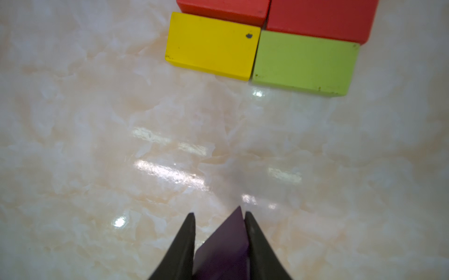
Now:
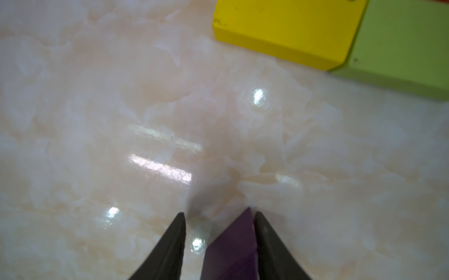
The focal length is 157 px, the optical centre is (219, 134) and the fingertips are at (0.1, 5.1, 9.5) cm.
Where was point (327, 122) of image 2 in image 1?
[255, 116]
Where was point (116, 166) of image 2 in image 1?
[112, 159]
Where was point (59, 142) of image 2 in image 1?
[72, 144]
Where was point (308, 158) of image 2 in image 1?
[244, 143]
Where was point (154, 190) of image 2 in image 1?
[139, 175]
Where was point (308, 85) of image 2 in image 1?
[239, 92]
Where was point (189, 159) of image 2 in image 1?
[162, 150]
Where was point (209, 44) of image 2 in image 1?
[169, 68]
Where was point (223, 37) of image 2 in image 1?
[176, 64]
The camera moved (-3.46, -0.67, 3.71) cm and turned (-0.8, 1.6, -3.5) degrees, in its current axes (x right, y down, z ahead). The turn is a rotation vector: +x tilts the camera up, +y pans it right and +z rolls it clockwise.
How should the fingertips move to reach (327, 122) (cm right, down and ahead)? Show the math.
In image 1: (255, 116)
Lens distortion: small
With the camera's turn undone = (255, 116) rotated by (0.8, -1.6, 3.5) degrees = (252, 116)
Disparity in x = 252 - 327 = -75 px
Pixels from centre = 252 - 219 = 33 px
Depth = (focal length * move right - pixels from centre * move ahead) / disparity = (157 * (-3.46) - 33 * 3.71) / (-75) = (-543.22 - 122.43) / (-75) = -665.65 / (-75) = 8.9 cm
Right of the camera = (x - centre x) * depth / focal length = (327 - 219) * 8.9 / 157 = 6.1 cm
Down from the camera = (y - centre y) * depth / focal length = (122 - 134) * 8.9 / 157 = -0.7 cm
From the fingertips = (right, down, depth) - fingertips = (6.1, -0.7, 8.9) - (0.1, 5.1, 9.5) = (6.0, -5.8, -0.6) cm
Is that point where the fingertips would close? no
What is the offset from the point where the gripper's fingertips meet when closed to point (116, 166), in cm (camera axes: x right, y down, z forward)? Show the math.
In image 1: (112, 159)
Lens distortion: small
With the camera's turn undone = (112, 159) rotated by (0.8, -1.6, 3.5) degrees = (104, 150)
Disparity in y = 150 - 166 = -16 px
Pixels from centre = 150 - 134 = 16 px
Depth = (focal length * move down - pixels from centre * move ahead) / disparity = (157 * (-0.67) - 16 * 3.71) / (-16) = (-105.19 - 59.36) / (-16) = -164.55 / (-16) = 10.3 cm
Right of the camera = (x - centre x) * depth / focal length = (116 - 219) * 10.3 / 157 = -6.8 cm
Down from the camera = (y - centre y) * depth / focal length = (166 - 134) * 10.3 / 157 = 2.1 cm
From the fingertips = (right, down, depth) - fingertips = (-6.8, 2.1, 10.3) - (0.1, 5.1, 9.5) = (-6.9, -3.0, 0.8) cm
Is that point where the fingertips would close? no
